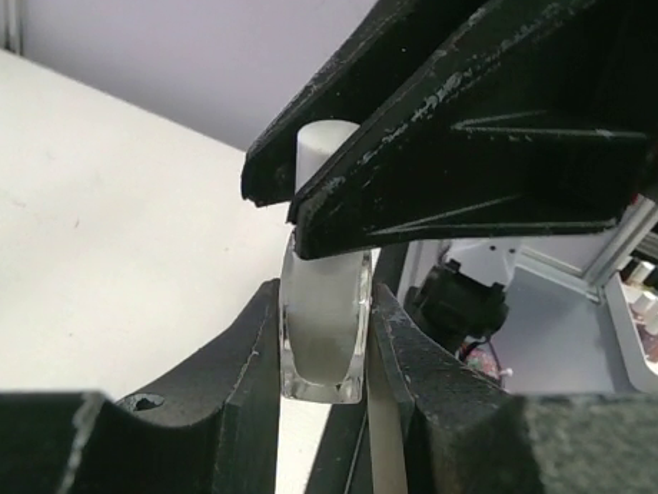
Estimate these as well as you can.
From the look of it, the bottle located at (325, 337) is 0.135m from the camera.
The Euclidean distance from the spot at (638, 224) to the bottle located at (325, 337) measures 0.820m.
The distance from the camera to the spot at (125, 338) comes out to 0.559m.
